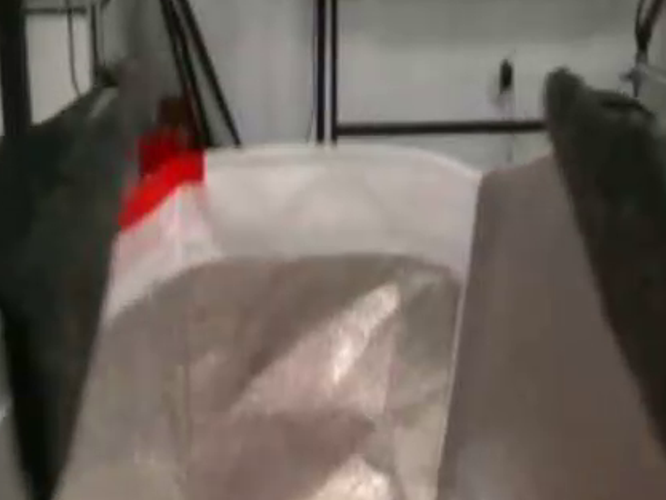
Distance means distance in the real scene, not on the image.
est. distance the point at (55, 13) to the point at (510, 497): 5.1 ft.
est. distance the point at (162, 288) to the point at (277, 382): 0.2 ft.
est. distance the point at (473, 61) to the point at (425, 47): 0.6 ft.
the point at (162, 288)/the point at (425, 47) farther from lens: The point at (425, 47).
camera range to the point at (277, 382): 1.0 ft.
